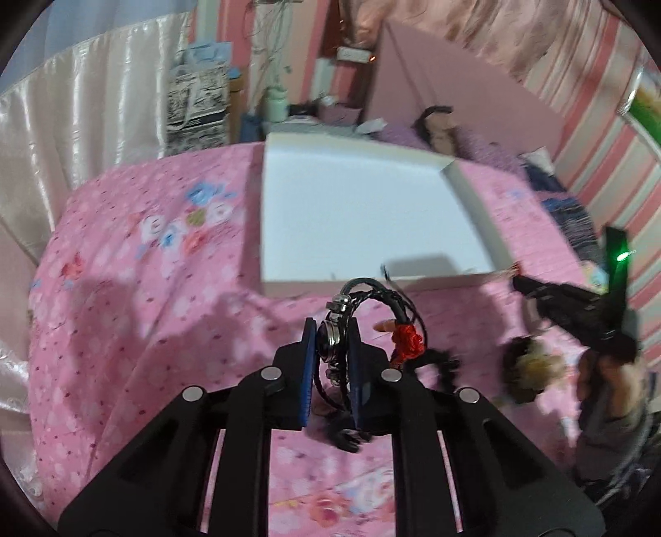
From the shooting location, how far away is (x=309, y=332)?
0.106 meters

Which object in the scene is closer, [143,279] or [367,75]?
[143,279]

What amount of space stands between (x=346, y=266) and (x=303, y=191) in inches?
4.67

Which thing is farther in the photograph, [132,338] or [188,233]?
[188,233]

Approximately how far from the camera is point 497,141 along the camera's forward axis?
129.6 cm

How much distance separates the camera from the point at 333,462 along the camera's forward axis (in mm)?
163

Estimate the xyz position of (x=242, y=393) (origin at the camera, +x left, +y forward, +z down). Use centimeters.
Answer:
(2.5, 6.3, 3.7)

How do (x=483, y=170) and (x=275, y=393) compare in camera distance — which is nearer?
(x=275, y=393)

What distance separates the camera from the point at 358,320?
0.241 meters

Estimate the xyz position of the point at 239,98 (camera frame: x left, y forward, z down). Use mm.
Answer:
(328, 743, -600)

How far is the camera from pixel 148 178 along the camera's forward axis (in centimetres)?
28.3

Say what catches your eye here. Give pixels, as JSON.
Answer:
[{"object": "black corded bracelet", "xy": [372, 293]}]

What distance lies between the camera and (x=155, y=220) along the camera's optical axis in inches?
9.54

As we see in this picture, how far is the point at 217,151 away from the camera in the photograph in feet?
1.083

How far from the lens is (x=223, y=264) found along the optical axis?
0.237 meters

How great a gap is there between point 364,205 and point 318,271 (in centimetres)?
12.1

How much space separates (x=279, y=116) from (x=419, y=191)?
88.7 centimetres

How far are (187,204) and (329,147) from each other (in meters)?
0.223
